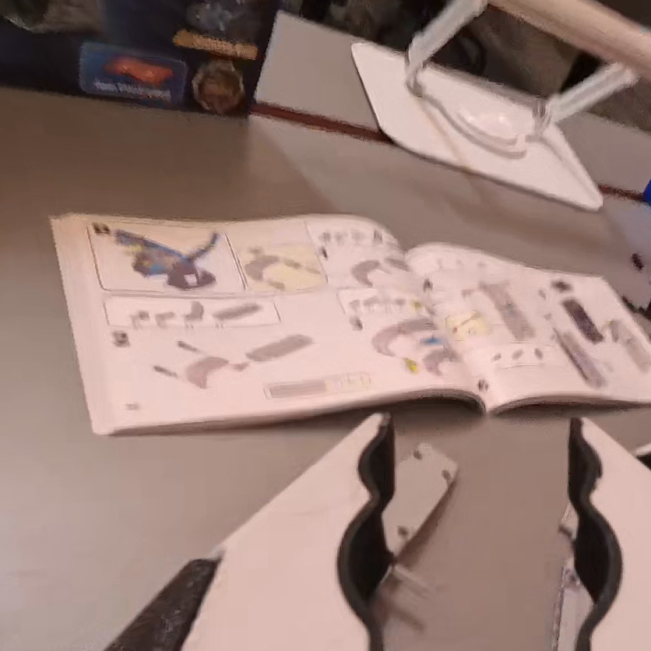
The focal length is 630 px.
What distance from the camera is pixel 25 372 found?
0.275 metres

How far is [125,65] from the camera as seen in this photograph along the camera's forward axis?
0.425 metres

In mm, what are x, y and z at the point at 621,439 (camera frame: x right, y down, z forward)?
(178, 66, 346)

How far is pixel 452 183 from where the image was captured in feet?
1.706

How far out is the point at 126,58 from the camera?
422 millimetres

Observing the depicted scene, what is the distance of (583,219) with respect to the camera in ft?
1.837

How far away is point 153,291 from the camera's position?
32.1 cm

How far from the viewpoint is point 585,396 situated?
0.350 m

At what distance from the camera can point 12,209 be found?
0.343m

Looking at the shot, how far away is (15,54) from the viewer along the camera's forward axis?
40.1 centimetres
